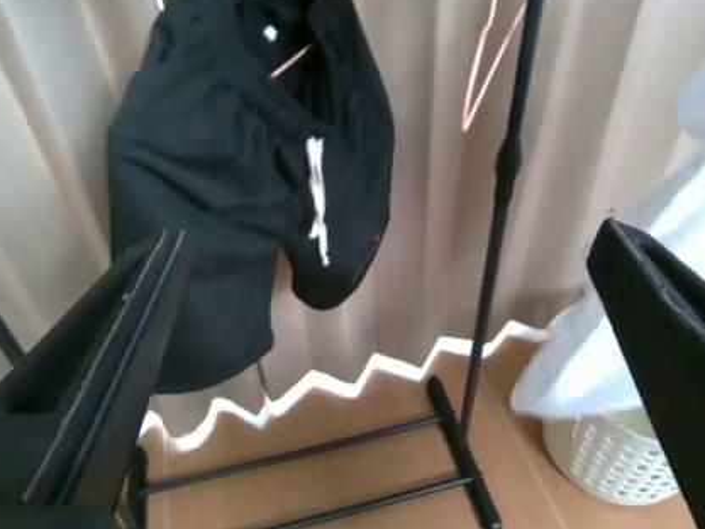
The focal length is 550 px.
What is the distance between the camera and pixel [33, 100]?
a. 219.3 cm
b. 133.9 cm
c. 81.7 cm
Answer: c
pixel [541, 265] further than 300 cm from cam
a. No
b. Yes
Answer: a
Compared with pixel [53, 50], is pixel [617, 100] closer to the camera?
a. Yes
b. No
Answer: b
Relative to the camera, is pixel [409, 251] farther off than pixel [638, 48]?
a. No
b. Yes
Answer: b
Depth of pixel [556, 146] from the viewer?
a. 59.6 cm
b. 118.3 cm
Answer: b
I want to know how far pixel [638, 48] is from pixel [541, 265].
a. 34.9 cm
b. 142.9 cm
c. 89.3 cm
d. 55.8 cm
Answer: d
